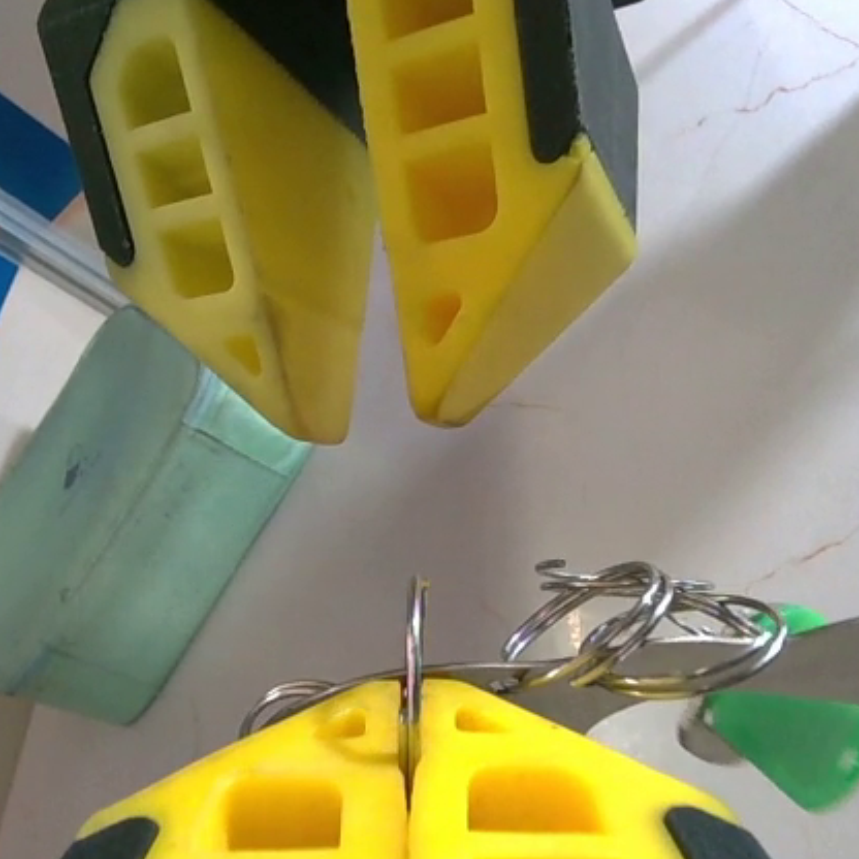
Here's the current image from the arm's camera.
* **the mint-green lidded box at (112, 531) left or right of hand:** left
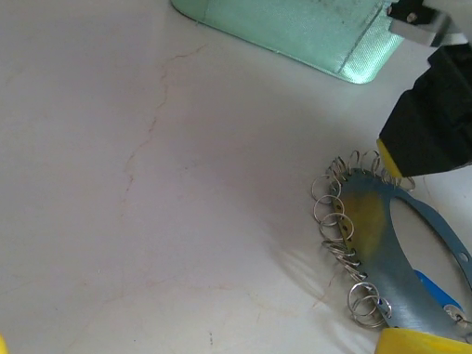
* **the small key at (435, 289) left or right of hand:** right
